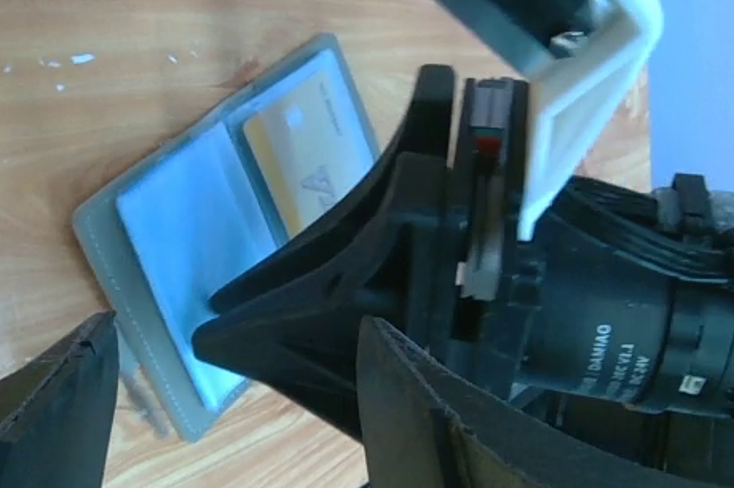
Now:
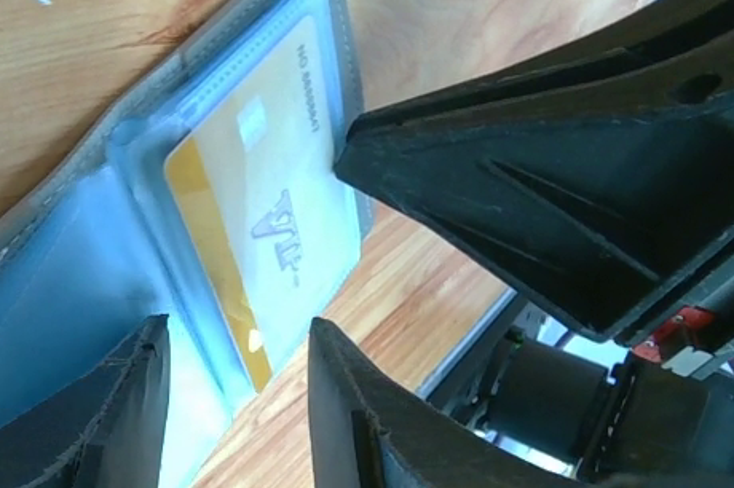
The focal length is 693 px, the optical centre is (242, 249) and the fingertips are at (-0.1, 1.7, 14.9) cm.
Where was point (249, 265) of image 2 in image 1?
[301, 202]
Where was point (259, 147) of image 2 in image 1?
[300, 134]
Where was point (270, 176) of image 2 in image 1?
[310, 153]
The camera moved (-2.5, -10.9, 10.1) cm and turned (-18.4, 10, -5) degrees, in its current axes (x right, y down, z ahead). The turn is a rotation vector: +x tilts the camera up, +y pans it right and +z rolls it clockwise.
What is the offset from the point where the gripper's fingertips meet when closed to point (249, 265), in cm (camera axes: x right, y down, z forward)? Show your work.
Same point in image 1: (301, 202)
Lens distortion: small
Without the rotation = (301, 202) rotated by (18.4, -10, 5) degrees = (193, -35)
Disparity in y = -35 - 265 = -300 px
Pixels from centre = -35 - 249 = -284 px
Depth = (focal length * move down - pixels from centre * move ahead) / disparity = (693 * (-10.9) - (-284) * 10.1) / (-300) = (-7553.7 - (-2868.4)) / (-300) = -4685.3 / (-300) = 15.6 cm
Right of the camera = (x - centre x) * depth / focal length = (249 - 242) * 15.6 / 693 = 0.2 cm
Down from the camera = (y - centre y) * depth / focal length = (265 - 249) * 15.6 / 693 = 0.4 cm
From the fingertips = (right, down, depth) - fingertips = (0.2, 0.4, 15.6) - (-0.1, 1.7, 14.9) = (0.3, -1.3, 0.7) cm
Is that point where the fingertips would close? maybe
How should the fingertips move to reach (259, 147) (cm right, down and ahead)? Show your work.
Same point in image 1: (300, 134)
Lens distortion: small
Without the rotation = (300, 134) rotated by (18.4, -10, 5) degrees = (199, -116)
Disparity in y = -116 - 147 = -263 px
Pixels from centre = -116 - 249 = -365 px
Depth = (focal length * move down - pixels from centre * move ahead) / disparity = (693 * (-10.9) - (-365) * 10.1) / (-263) = (-7553.7 - (-3686.5)) / (-263) = -3867.2 / (-263) = 14.7 cm
Right of the camera = (x - centre x) * depth / focal length = (259 - 242) * 14.7 / 693 = 0.4 cm
Down from the camera = (y - centre y) * depth / focal length = (147 - 249) * 14.7 / 693 = -2.2 cm
From the fingertips = (right, down, depth) - fingertips = (0.4, -2.2, 14.7) - (-0.1, 1.7, 14.9) = (0.5, -3.9, -0.2) cm
Is that point where the fingertips would close? no
